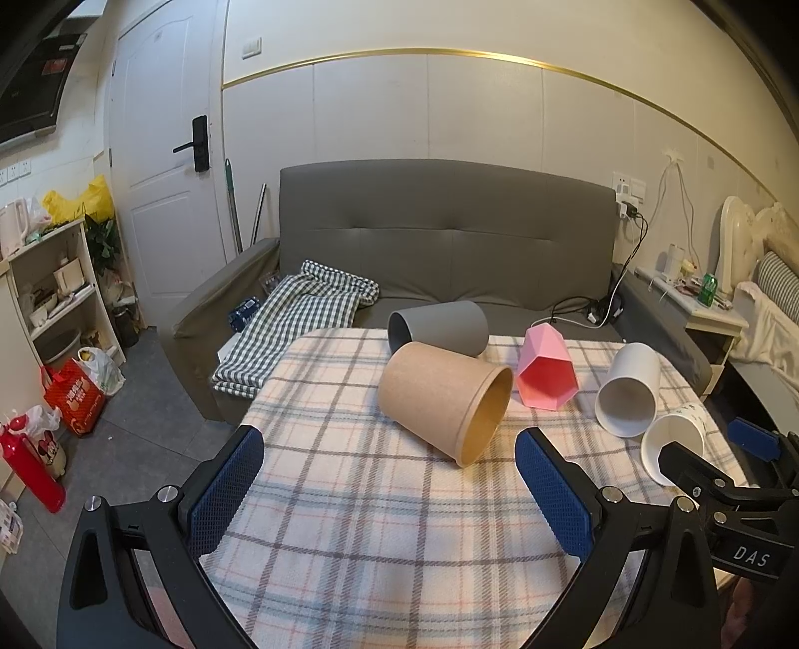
Is it false that the white cup at (x=625, y=406) sits left of the photo's centre? yes
Which direction, left or right, must x grow across the image so that the white cup at (x=625, y=406) gets a larger x than the brown paper cup at (x=448, y=397)? right
